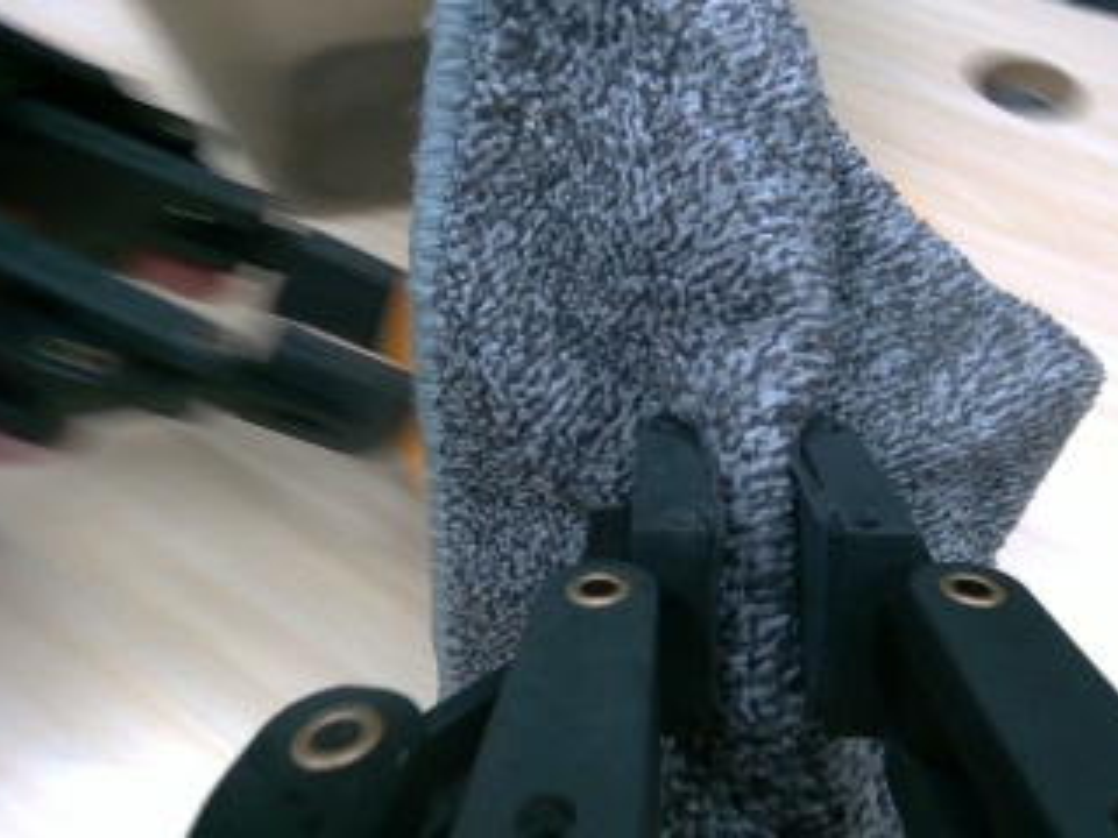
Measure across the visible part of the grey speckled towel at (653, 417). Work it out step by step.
Real size: about 10.4 cm
Edges: (424, 417), (1077, 417)
Size in the image = 1077 - 424 = 653 px
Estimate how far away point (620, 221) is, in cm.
10.1
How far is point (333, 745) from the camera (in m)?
0.057
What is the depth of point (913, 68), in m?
0.353
